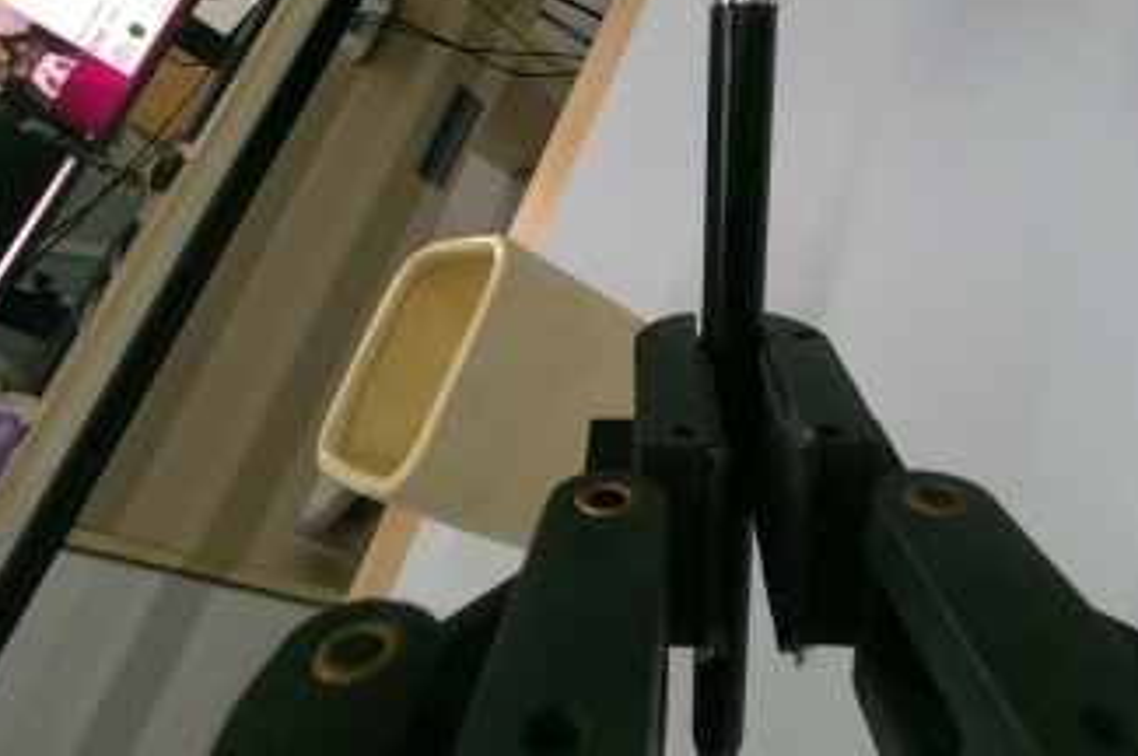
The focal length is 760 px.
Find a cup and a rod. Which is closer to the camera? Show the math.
Cup: at (481, 390), depth ≈ 20.2 cm
Rod: at (737, 180), depth ≈ 9.1 cm
Comparison: 9.1 < 20.2
Closer to the camera: rod
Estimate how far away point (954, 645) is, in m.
0.055
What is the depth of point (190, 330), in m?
1.249
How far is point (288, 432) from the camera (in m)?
1.360
